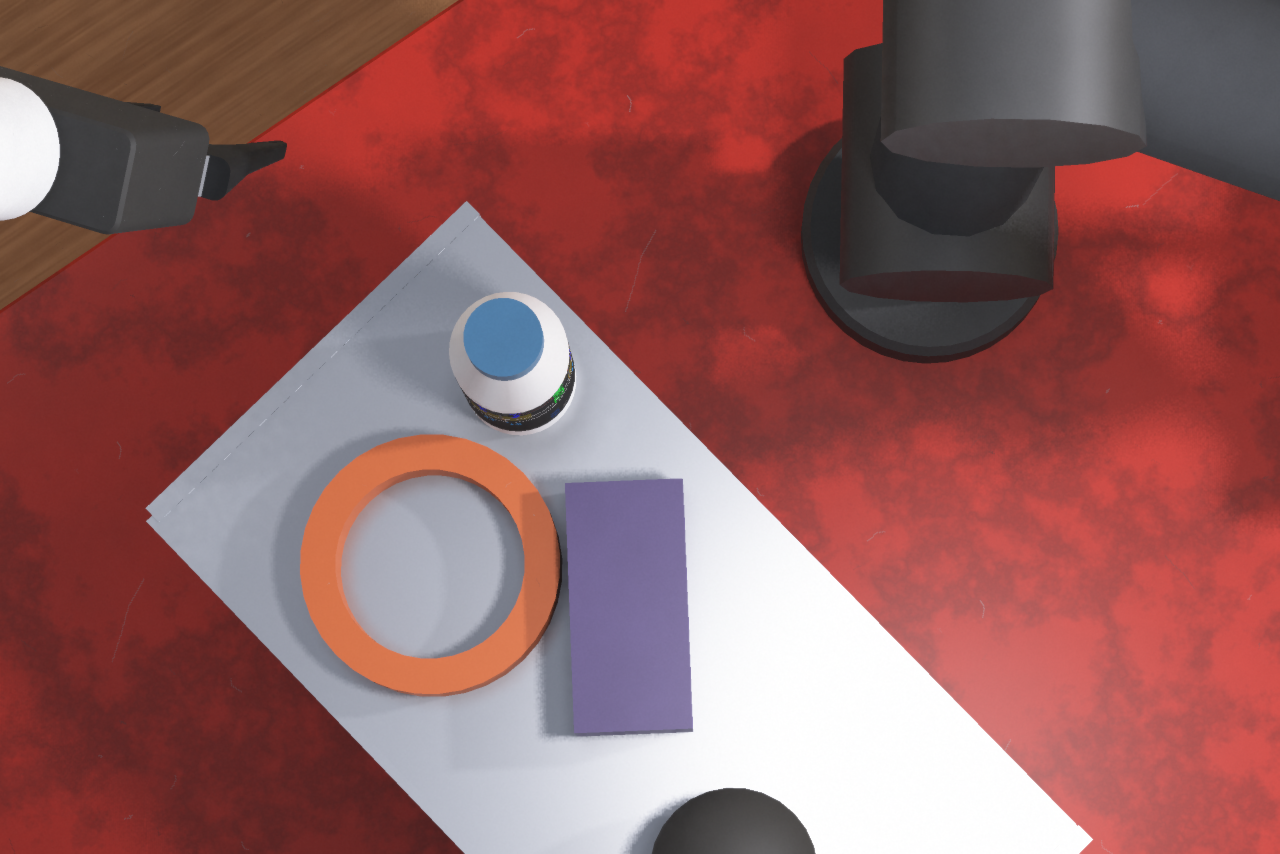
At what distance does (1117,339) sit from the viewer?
192.8 centimetres

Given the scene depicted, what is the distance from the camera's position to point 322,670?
160.2 cm

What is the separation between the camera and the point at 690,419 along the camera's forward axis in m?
1.927

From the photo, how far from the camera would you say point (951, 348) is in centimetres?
189.5

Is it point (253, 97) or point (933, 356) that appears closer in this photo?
point (933, 356)

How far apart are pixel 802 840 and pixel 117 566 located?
50.6cm

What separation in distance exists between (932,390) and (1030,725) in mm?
169

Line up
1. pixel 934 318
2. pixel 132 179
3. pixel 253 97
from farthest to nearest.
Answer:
pixel 253 97 > pixel 934 318 > pixel 132 179

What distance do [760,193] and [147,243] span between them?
302 mm

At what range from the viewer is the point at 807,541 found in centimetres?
191.9

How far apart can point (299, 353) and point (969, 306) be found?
328mm

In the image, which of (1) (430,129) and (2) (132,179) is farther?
(1) (430,129)

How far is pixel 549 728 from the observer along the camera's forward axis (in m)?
1.598

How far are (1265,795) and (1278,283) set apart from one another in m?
0.249

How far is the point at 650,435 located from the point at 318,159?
0.396m

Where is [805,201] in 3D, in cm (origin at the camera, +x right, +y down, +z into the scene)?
(8.0, -10.9, 190.7)

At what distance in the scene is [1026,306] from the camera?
189.7 centimetres

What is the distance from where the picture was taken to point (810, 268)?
6.241 feet

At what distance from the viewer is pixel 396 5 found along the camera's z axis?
8.419ft

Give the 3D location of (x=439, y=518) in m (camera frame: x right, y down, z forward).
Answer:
(-0.082, 0.037, 1.608)

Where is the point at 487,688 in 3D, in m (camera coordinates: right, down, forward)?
(-0.062, 0.106, 1.600)

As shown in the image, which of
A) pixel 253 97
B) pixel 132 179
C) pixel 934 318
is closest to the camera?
pixel 132 179
